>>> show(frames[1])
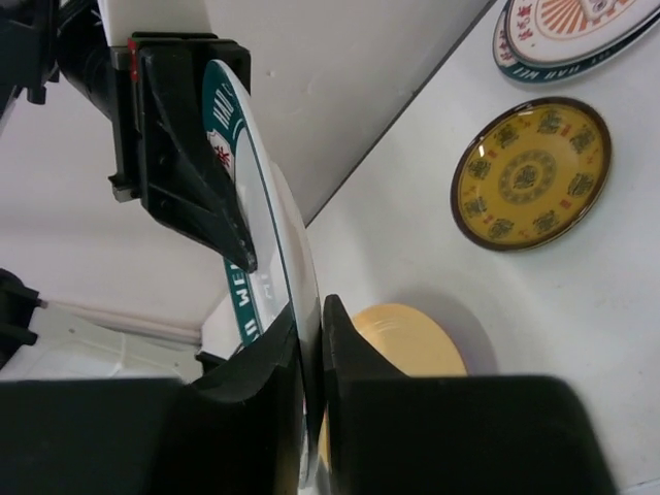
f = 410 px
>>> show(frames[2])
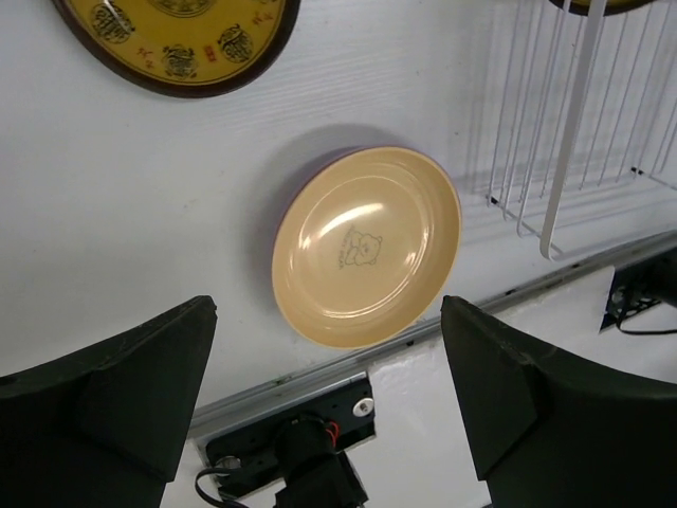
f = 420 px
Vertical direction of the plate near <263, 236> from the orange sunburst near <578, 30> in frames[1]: down
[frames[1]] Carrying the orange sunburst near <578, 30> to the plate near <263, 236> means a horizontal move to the left in the frame.
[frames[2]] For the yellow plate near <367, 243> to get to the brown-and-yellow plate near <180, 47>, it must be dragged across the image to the left.
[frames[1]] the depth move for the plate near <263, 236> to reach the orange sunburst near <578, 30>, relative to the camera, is farther
